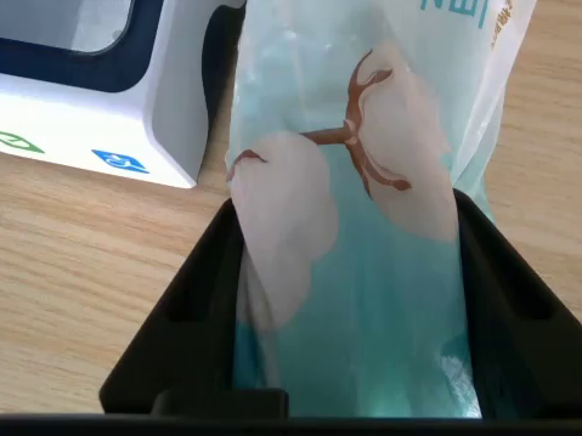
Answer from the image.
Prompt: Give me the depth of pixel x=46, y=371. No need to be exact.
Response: 17 cm

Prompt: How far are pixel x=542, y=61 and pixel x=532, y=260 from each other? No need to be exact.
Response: 9 cm

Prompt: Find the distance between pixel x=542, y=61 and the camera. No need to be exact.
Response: 17 cm

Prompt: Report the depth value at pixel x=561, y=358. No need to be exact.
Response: 7 cm

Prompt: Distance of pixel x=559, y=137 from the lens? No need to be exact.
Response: 17 cm

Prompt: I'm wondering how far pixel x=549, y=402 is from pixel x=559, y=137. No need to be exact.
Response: 14 cm

